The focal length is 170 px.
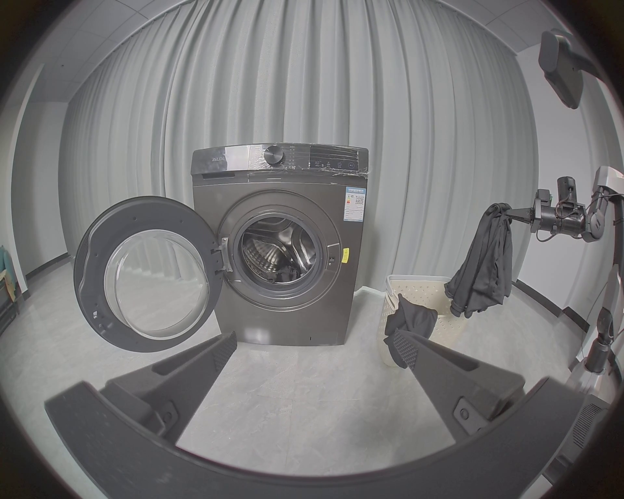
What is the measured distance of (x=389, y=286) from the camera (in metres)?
0.647

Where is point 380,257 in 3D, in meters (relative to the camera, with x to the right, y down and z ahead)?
(0.492, 0.064, 1.156)

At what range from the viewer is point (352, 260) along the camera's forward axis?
1.960 ft

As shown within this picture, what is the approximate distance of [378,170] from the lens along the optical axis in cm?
97.9

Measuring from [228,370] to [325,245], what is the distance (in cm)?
67.4

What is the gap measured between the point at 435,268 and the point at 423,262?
0.150m

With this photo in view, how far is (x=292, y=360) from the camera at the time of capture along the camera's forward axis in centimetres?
67.2

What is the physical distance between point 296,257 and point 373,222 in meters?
0.582

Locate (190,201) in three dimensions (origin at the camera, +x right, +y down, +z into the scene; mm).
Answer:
(-863, -333, 1021)

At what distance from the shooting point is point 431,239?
1076mm

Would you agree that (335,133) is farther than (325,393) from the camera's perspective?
Yes

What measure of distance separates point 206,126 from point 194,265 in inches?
39.54

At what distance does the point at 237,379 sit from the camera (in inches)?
21.63

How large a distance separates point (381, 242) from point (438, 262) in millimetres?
550

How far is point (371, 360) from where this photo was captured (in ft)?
2.202

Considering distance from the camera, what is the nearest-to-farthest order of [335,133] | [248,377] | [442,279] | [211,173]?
1. [211,173]
2. [248,377]
3. [442,279]
4. [335,133]

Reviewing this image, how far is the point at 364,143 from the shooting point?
88.9cm

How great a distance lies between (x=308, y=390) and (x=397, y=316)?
447 millimetres

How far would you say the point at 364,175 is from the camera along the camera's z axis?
49.0 cm

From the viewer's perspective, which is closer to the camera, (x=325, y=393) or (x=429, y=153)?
(x=325, y=393)

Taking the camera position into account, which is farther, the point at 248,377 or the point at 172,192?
the point at 172,192

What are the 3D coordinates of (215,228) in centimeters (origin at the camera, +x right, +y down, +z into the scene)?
(-33.9, -7.0, 54.5)

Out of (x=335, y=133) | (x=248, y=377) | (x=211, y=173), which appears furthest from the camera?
(x=335, y=133)
